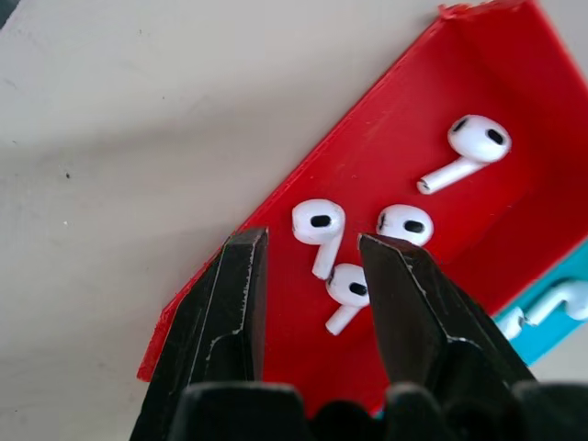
Input: From the camera, how far is the red tray at (477, 100)?
[a] 12.0 centimeters
[b] 7.3 centimeters
Output: a
Input: So how far away from us is the earbuds at (331, 243) in this picture?
[a] 6.0 centimeters
[b] 12.7 centimeters
Output: b
Input: How far is pixel (267, 204) located from the red tray at (477, 100)?
[a] 11.6 centimeters
[b] 7.9 centimeters
[c] 17.1 centimeters
Output: b
